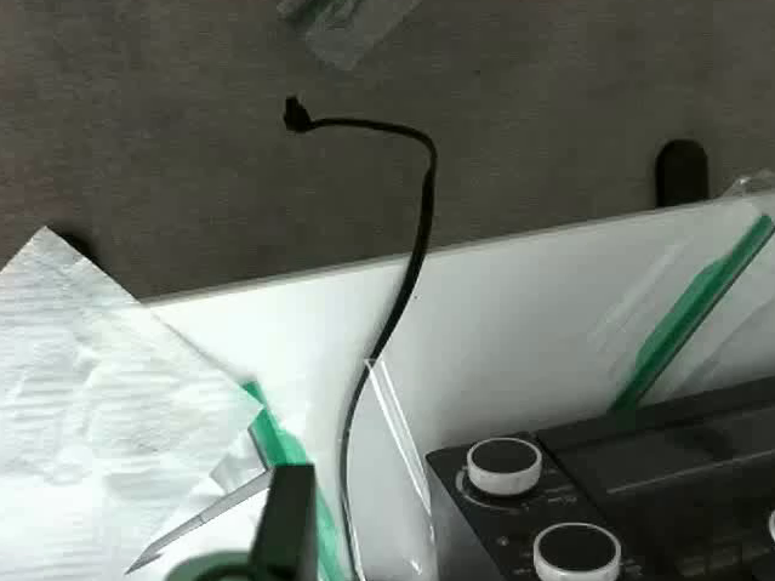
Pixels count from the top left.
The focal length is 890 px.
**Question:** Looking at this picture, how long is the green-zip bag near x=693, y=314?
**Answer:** 143 millimetres

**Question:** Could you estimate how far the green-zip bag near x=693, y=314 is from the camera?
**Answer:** 596 millimetres

